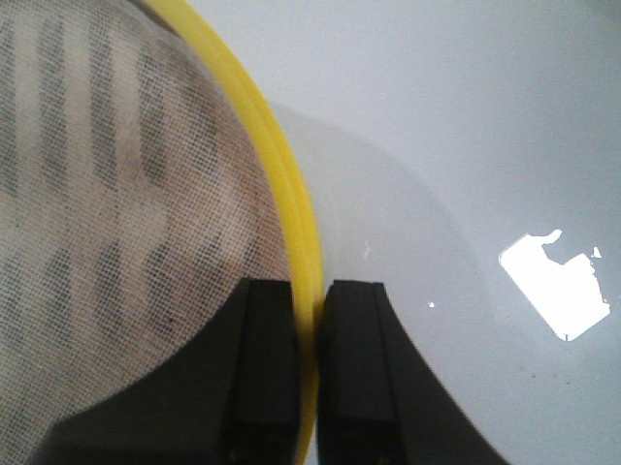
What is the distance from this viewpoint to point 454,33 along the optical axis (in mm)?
229

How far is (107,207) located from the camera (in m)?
0.157

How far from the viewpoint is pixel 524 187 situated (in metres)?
0.225

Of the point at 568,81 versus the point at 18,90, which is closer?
the point at 18,90

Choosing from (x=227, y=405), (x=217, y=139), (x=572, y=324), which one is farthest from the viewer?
(x=572, y=324)

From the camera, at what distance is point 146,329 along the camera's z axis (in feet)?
0.508

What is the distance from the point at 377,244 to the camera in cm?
23.1

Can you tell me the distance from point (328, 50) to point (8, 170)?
14.7 cm

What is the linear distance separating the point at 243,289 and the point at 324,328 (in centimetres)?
2.1

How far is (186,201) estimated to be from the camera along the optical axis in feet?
0.505

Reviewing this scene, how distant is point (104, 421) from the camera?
0.063 meters

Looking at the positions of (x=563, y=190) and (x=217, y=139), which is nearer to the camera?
(x=217, y=139)

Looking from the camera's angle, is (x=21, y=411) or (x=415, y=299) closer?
(x=21, y=411)

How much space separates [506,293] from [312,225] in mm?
146

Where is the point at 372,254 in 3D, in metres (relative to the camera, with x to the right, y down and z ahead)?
(0.030, 0.021, 0.231)

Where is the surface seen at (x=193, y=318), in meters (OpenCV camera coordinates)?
(-0.038, 0.035, 0.153)

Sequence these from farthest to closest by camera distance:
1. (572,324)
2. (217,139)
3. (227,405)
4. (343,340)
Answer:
(572,324), (217,139), (343,340), (227,405)

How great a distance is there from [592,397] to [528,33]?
0.172 meters

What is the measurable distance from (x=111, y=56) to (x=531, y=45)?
0.185m

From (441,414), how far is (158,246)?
0.109m

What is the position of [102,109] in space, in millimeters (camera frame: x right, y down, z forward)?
(-67, -32, 154)

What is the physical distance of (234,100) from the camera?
0.115 m

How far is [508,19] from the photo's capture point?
0.743 feet
